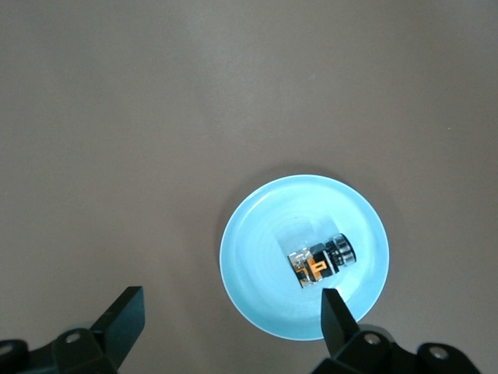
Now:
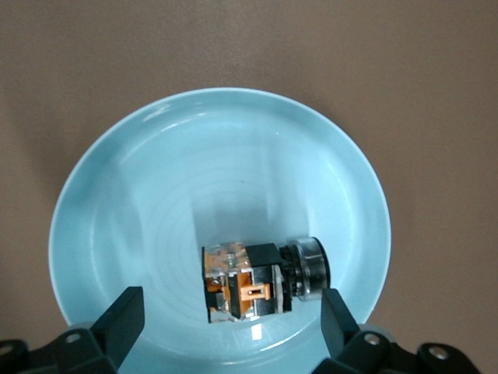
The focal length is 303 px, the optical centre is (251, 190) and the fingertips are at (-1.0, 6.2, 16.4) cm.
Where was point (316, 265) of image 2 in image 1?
[344, 246]
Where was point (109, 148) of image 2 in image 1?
[233, 224]
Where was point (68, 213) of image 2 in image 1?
[224, 260]
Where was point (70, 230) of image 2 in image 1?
[227, 267]
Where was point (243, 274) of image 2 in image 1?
[310, 259]
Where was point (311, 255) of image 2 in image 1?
[341, 242]
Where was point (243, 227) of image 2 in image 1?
[303, 239]
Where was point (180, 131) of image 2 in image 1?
[261, 204]
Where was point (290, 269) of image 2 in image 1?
[332, 252]
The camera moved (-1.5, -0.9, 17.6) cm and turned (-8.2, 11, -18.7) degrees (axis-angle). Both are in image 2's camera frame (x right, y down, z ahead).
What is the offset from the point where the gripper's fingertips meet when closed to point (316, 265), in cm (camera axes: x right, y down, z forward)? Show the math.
Match in image 1: (344, 246)
Lens distortion: small
Without the rotation = (344, 246) rotated by (8.2, -11, 18.7) degrees = (268, 218)
Disparity in x = 268 − 316 = -48 px
Pixels from centre = 268 − 251 = 17 px
Depth = (focal length × move right − pixels from centre × move ahead) ÷ disparity = (303 × (-1.5) − 17 × 17.6) ÷ (-48) = (-454.5 − 299.2) ÷ (-48) = -753.7 ÷ (-48) = 15.7 cm
Right of the camera = (x − centre x) × depth ÷ focal length = (316 − 251) × 15.7 ÷ 303 = 3.4 cm
Down from the camera = (y − centre y) × depth ÷ focal length = (265 − 190) × 15.7 ÷ 303 = 3.9 cm
Offset = (right, down, depth) − fingertips = (3.4, 3.9, 15.7) − (-1.0, 6.2, 16.4) = (4.4, -2.3, -0.7) cm
Between the fingers? no
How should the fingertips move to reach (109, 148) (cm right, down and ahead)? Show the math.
Match in image 1: (233, 224)
Lens distortion: small
Without the rotation = (233, 224) rotated by (8.2, -11, 18.7) degrees = (171, 164)
Disparity in x = 171 − 109 = 62 px
Pixels from centre = 171 − 251 = -80 px
Depth = (focal length × move right − pixels from centre × move ahead) ÷ disparity = (303 × (-1.5) − (-80) × 17.6) ÷ 62 = (-454.5 − (-1408)) ÷ 62 = 953.5 ÷ 62 = 15.4 cm
Right of the camera = (x − centre x) × depth ÷ focal length = (109 − 251) × 15.4 ÷ 303 = -7.2 cm
Down from the camera = (y − centre y) × depth ÷ focal length = (148 − 190) × 15.4 ÷ 303 = -2.1 cm
Offset = (right, down, depth) − fingertips = (-7.2, -2.1, 15.4) − (-1.0, 6.2, 16.4) = (-6.2, -8.3, -1.0) cm
Between the fingers? no
